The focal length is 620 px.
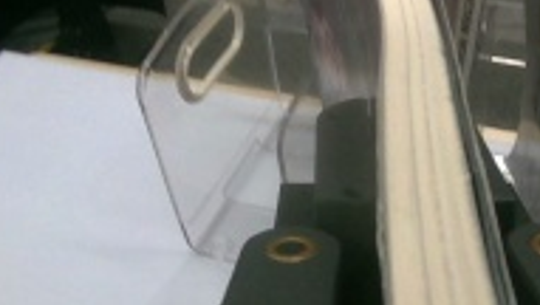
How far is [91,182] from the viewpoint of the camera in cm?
47.4

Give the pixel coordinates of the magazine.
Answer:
[414,193]

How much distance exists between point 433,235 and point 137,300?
1.144 feet

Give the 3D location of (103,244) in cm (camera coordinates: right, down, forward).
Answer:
(-10.9, 6.1, 42.9)

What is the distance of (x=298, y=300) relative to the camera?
0.210 ft

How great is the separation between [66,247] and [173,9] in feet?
5.11

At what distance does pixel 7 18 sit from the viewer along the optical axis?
5.435 ft

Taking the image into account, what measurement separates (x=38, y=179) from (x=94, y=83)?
11.6 cm

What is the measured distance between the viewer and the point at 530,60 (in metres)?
0.34

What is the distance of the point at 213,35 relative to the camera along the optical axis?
1.362 feet

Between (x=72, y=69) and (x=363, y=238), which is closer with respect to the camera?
(x=363, y=238)

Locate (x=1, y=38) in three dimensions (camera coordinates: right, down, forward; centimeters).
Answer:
(-69.4, -30.2, 166.1)

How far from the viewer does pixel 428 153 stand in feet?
0.25

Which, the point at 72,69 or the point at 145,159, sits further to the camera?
the point at 72,69

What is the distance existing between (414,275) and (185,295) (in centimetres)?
34.0

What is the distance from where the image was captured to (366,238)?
7.9cm

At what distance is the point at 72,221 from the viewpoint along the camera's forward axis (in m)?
0.45
